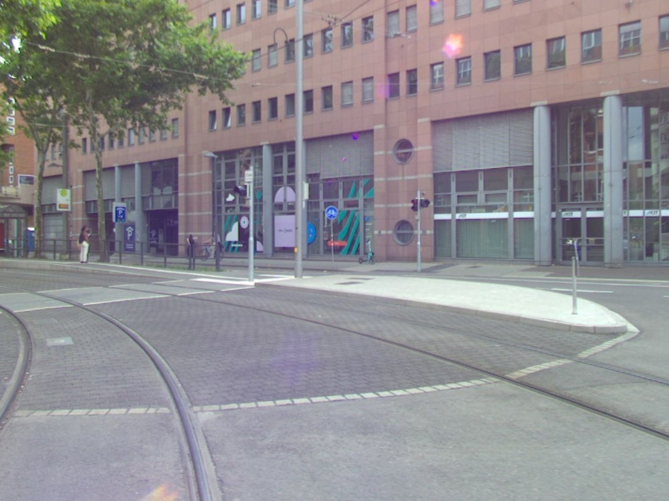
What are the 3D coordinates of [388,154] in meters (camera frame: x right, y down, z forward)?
(2.78, -4.80, 31.34)

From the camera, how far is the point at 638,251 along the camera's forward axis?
90.6 feet

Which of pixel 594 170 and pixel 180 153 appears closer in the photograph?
pixel 594 170

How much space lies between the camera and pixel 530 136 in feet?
88.4

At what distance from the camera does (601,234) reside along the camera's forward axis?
29.8 m

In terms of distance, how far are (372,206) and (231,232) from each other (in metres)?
10.8

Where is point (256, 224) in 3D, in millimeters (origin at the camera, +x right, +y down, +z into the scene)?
(-4927, -1602, 38146)

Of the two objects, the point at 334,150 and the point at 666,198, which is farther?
the point at 334,150

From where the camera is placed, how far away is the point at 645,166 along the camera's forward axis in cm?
2552

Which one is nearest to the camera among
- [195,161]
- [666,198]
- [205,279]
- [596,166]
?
[205,279]

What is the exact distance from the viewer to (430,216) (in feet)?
97.8

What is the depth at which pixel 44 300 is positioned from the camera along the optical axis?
14071 millimetres

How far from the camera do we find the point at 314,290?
50.6 feet

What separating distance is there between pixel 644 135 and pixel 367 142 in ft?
42.1

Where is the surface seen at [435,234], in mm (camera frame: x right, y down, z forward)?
(4885, -795, 30113)

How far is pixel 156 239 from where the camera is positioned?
152ft

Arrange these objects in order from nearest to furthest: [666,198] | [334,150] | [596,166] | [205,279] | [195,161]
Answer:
[205,279]
[666,198]
[596,166]
[334,150]
[195,161]

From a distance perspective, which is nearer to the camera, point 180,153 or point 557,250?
point 557,250

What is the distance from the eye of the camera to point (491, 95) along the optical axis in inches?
1087

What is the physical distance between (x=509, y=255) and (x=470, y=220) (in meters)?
2.60

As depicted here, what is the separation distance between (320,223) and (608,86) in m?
15.9

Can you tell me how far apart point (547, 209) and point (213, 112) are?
76.8 feet

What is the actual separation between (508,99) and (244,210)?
21348mm
